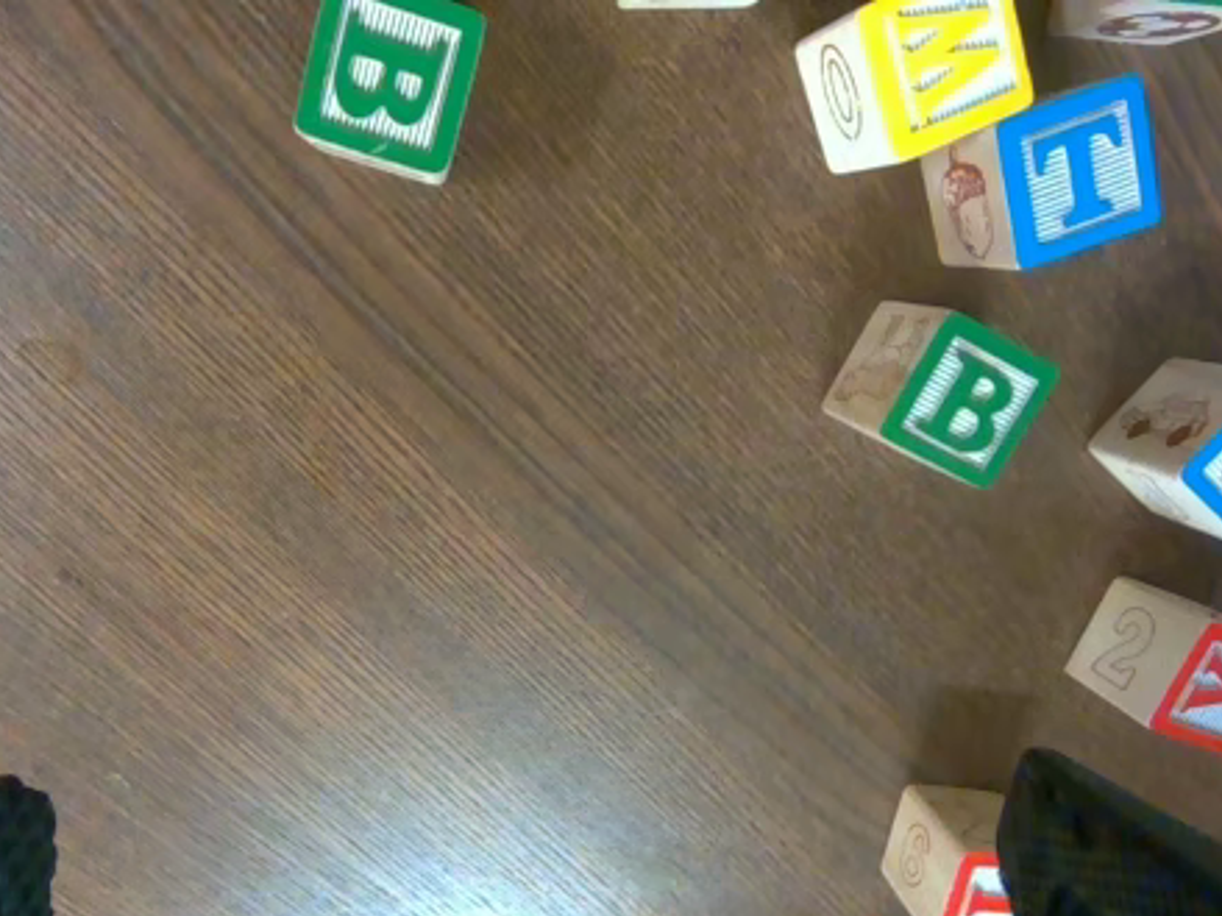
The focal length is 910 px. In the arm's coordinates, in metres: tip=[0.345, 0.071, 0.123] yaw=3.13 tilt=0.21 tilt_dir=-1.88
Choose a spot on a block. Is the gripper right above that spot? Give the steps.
Block: at (1217, 444)
Spot straight below the gripper: (461, 505)
Gap right in the image ~ 0.168 m
Gap up in the image ~ 0.021 m
Image right, in the arm's axes = (cos(yaw), sin(yaw)) = (cos(3.13), sin(3.13)) = (-1.000, 0.012)
Image up, in the arm's axes = (-sin(yaw), cos(yaw)) = (-0.012, -1.000)
Move = gap right * image right + gap up * image up = 0.168 * (-1.000, 0.012) + 0.021 * (-0.012, -1.000) = (-0.168, -0.019) m
New position = tip + move = (0.345, 0.071) + (-0.168, -0.019) = (0.177, 0.052) m
Length of the move = sqrt((-0.168)**2 + (-0.019)**2) = 0.169 m
Lined up (within 0.02 m)? 0.169 >= 0.02, so no
